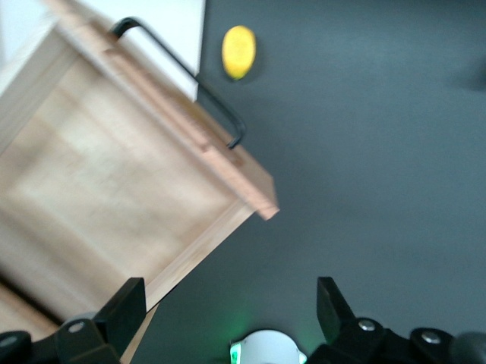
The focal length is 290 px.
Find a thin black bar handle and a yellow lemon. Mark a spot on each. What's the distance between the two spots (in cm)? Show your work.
Thin black bar handle: pixel (127, 23), depth ≈ 29.7 cm
Yellow lemon: pixel (238, 51), depth ≈ 48.3 cm
Gap in the image plane ≈ 12.2 cm
Depth gap = 48.3 - 29.7 = 18.6 cm
Straight-line distance = √(gap in the image plane² + depth gap²) = √(12.2² + 18.6²) = 22.2 cm
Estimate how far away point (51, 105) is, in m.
0.322
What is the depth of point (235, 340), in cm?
71.5
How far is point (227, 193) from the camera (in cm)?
34.5
